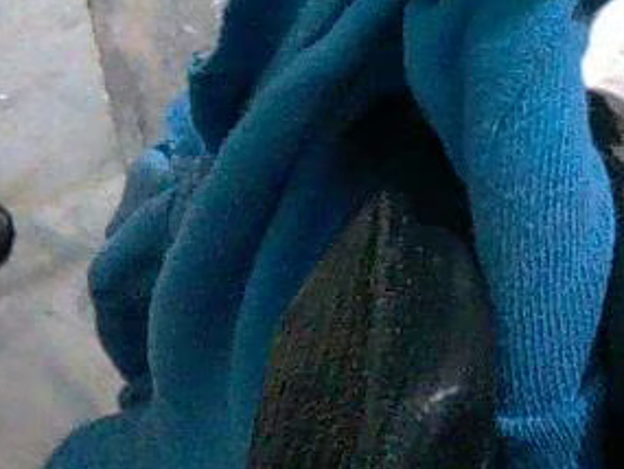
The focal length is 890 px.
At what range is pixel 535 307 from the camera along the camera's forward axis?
2.50 inches

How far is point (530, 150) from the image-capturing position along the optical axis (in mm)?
64

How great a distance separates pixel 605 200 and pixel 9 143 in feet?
2.470

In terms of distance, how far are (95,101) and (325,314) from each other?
742 millimetres

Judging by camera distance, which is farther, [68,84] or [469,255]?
[68,84]

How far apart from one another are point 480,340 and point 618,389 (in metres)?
0.011

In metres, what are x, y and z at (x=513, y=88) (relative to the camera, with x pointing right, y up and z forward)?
(0.015, 0.011, 0.065)

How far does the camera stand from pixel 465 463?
0.194 ft

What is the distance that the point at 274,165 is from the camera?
3.76 inches

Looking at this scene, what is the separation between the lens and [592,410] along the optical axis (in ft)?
0.210

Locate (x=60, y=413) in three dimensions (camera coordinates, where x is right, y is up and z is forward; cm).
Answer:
(-19.8, -13.9, 77.2)

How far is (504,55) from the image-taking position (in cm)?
6.6

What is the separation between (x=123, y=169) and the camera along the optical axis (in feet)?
2.554

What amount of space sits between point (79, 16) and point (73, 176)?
5.40 inches

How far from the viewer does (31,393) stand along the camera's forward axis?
2.523ft

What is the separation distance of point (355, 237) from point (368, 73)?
18 millimetres

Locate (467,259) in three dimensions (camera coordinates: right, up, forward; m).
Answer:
(0.012, -0.002, 0.067)

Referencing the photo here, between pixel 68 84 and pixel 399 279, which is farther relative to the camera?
pixel 68 84

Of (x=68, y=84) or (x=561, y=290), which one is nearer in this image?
(x=561, y=290)

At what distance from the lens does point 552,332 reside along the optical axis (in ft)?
0.208
